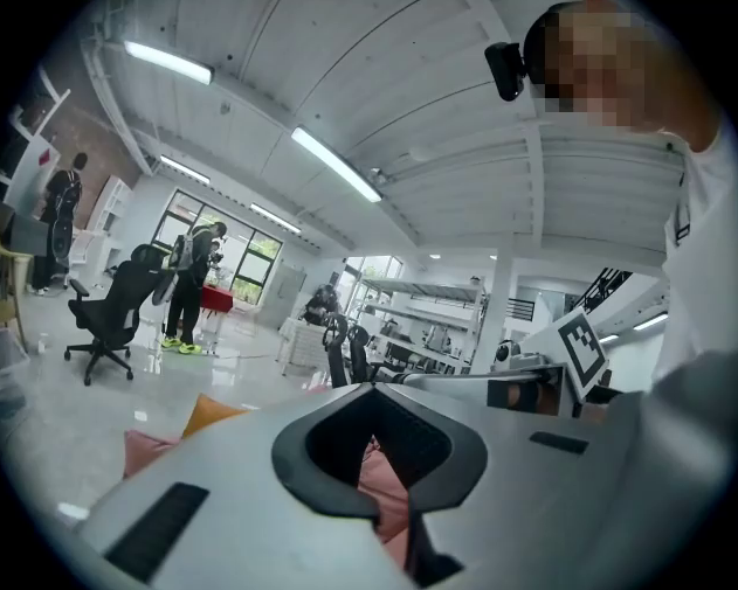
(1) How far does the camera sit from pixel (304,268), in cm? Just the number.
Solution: 532.7
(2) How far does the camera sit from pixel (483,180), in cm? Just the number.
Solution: 151.0
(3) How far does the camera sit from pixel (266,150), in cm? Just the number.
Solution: 190.7
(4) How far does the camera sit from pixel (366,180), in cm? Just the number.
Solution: 174.3
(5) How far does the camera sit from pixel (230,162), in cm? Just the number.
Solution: 222.8
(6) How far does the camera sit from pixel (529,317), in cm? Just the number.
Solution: 561.9
